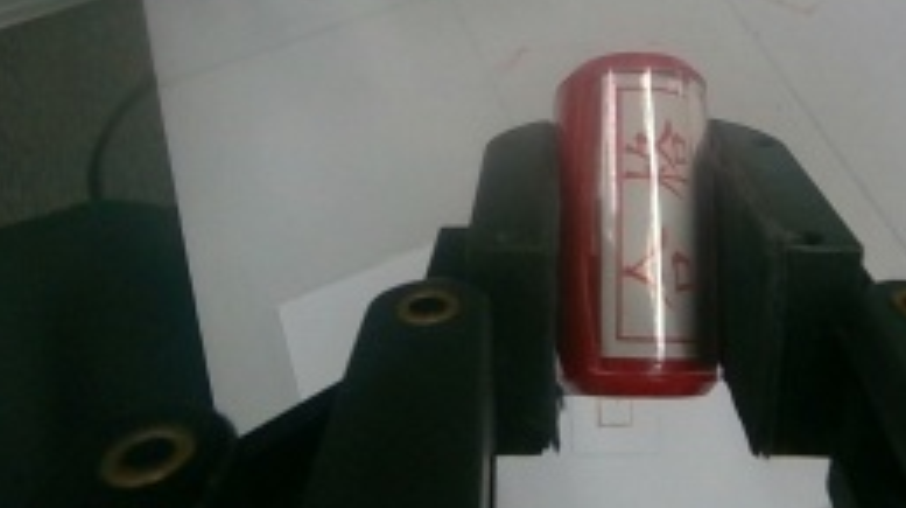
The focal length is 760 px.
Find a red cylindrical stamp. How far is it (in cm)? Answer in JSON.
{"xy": [638, 352], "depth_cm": 8.9}
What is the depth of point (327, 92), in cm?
25.8
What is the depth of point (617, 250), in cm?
9.2
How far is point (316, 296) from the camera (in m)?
0.220
